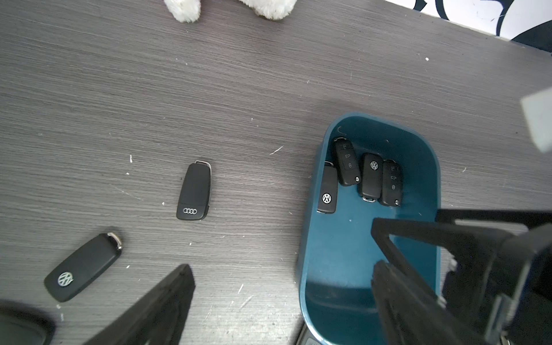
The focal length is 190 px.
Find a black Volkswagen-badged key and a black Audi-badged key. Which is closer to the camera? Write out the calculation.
Black Volkswagen-badged key: pixel (84, 266), depth ≈ 20.1 cm
Black Audi-badged key: pixel (194, 191), depth ≈ 23.4 cm
Comparison: 20.1 < 23.4
Closer: black Volkswagen-badged key
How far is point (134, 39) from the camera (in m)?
0.275
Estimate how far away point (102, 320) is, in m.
0.208
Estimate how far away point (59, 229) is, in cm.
21.6
